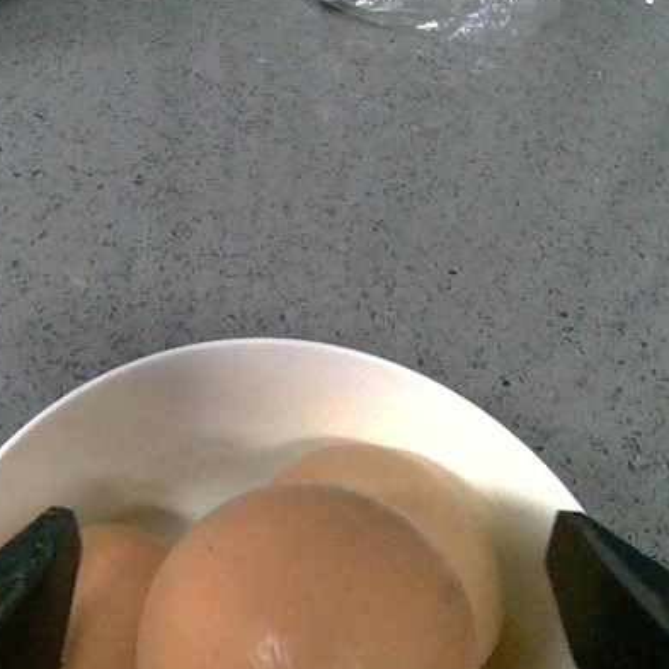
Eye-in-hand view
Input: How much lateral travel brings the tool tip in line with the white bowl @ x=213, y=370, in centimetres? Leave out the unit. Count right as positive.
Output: -1.5
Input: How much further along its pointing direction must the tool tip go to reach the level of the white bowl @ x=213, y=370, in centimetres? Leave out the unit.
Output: 4.0
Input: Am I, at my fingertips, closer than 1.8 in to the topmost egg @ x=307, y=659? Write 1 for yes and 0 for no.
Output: 1
